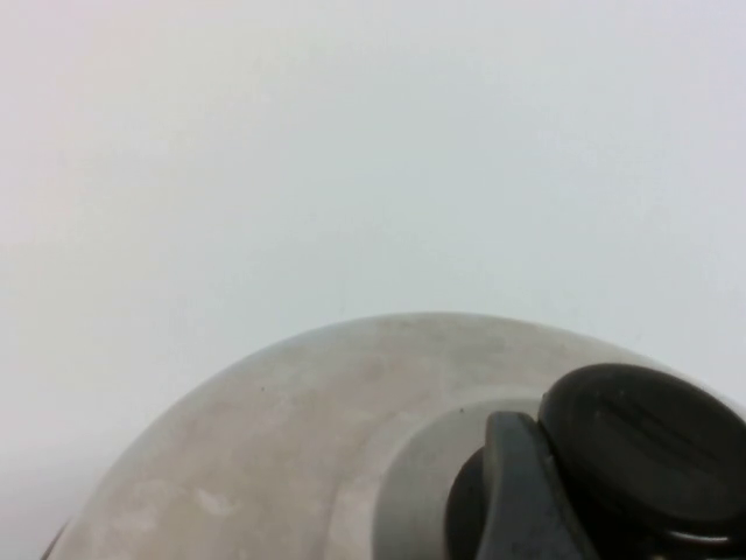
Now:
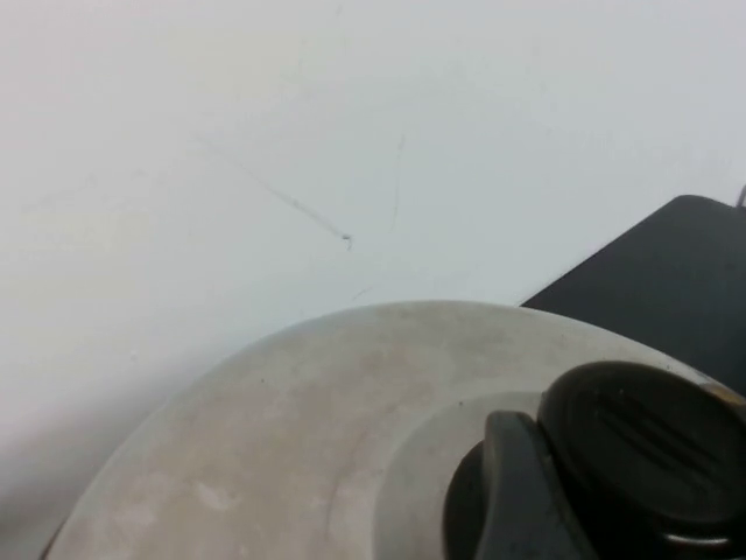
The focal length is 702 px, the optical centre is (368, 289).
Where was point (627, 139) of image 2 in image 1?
out of view
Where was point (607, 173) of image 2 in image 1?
out of view
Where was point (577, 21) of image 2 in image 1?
out of view
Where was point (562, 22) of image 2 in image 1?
out of view
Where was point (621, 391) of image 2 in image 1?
on the gripper
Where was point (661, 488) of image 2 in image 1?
on the gripper
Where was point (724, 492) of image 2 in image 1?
on the gripper
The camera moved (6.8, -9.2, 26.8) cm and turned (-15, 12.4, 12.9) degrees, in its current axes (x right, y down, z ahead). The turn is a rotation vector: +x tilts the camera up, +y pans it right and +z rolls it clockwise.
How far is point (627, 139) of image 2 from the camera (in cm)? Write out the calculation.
In image 1: out of view, so can't triangulate
Estimated depth ≈ 51.3 cm
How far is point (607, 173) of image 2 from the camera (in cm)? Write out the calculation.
In image 1: out of view, so can't triangulate
Estimated depth ≈ 51.7 cm
